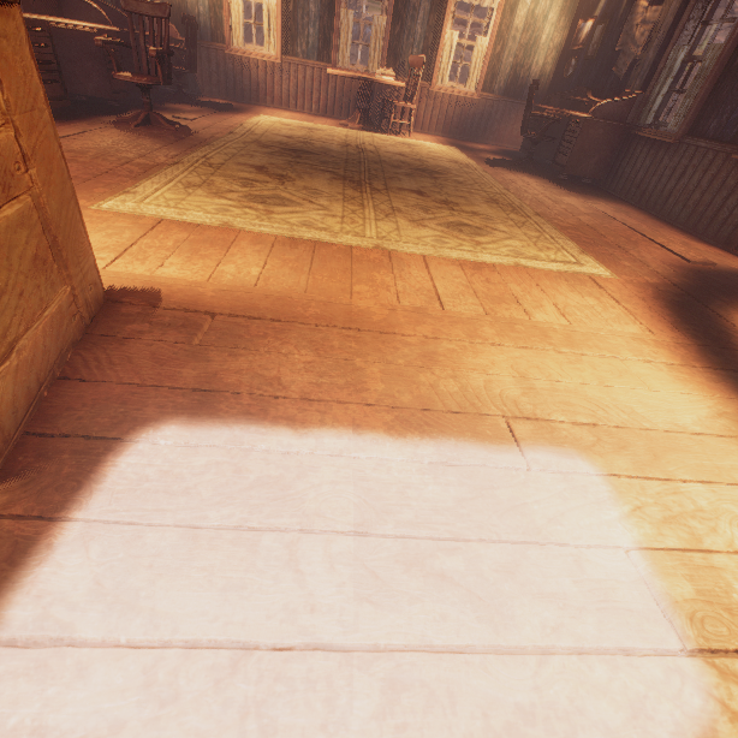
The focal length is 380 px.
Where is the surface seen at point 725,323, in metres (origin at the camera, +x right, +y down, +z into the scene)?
(2.26, -0.29, 2.47)

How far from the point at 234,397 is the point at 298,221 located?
1.75 m

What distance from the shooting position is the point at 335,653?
0.78m

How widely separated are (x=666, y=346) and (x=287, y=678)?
7.64 ft

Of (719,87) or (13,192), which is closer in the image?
(13,192)

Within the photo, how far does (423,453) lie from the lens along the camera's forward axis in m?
1.24

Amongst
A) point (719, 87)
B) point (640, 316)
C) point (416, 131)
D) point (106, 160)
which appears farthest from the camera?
point (416, 131)

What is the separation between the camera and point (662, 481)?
130 centimetres

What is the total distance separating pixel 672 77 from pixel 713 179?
174 centimetres

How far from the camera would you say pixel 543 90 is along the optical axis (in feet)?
26.2

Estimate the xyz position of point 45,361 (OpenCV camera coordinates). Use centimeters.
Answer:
(-101, -2, 118)

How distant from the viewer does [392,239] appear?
8.74 feet

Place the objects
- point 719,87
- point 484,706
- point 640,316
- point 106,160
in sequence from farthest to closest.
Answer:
point 719,87 > point 106,160 > point 640,316 > point 484,706

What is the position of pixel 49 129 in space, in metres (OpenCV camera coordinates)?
(-1.03, -0.77, 1.23)

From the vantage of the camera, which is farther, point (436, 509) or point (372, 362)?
point (372, 362)

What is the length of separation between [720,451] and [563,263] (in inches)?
67.6

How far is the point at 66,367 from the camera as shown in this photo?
4.24ft

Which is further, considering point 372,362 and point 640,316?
point 640,316

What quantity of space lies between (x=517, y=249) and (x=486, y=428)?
2.02 meters

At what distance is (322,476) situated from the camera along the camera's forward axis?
3.64 ft

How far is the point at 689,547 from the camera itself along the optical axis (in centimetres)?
111

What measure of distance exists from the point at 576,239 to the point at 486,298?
1897mm

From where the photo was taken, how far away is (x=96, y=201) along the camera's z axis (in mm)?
2500
